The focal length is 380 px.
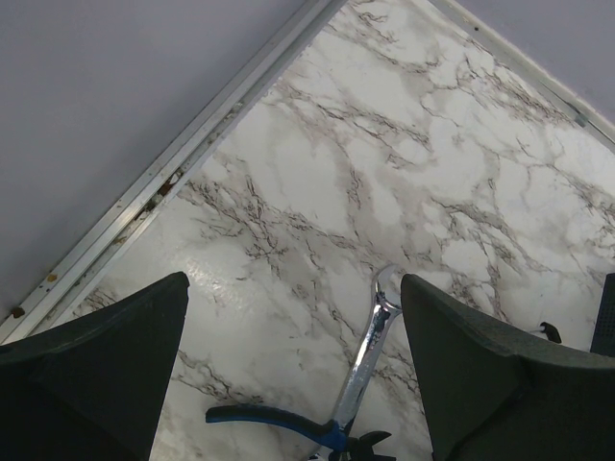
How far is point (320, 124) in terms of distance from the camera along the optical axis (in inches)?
14.84

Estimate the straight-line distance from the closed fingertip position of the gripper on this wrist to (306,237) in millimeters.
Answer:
199

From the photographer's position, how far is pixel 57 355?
73 millimetres

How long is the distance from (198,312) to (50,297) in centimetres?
12.2

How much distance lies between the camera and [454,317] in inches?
3.84

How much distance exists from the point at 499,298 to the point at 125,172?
38.0cm

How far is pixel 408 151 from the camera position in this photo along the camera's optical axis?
0.396 m

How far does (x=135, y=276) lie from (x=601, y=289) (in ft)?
1.584

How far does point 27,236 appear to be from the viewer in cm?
27.1

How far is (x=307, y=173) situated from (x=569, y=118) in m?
0.355

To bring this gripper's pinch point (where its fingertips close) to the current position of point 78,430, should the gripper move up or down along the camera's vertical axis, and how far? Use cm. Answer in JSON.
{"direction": "down", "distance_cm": 2.3}

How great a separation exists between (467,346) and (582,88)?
543 mm

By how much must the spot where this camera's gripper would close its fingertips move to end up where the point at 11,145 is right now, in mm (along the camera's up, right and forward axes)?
(70, -166, 65)

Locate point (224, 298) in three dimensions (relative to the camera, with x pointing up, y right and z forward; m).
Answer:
(-0.053, -0.073, 0.318)

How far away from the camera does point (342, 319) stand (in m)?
0.339

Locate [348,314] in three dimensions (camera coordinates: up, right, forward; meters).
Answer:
(-0.072, 0.034, 0.341)

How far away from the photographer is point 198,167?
342 mm

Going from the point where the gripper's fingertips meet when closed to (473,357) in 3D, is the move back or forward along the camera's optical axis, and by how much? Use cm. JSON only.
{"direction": "back", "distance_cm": 6.6}

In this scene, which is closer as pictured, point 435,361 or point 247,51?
point 435,361

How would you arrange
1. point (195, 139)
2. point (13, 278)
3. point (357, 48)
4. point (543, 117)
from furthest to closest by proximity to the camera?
point (543, 117) > point (357, 48) > point (195, 139) > point (13, 278)

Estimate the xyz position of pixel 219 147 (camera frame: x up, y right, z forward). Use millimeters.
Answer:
(81, -84, 347)

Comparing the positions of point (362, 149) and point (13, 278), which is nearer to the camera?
point (13, 278)

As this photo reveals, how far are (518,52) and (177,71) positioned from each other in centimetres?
42.0

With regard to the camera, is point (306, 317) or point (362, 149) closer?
point (306, 317)

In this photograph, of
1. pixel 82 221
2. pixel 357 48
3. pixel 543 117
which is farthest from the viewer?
pixel 543 117

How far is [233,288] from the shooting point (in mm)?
322

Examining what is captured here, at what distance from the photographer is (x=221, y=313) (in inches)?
12.38
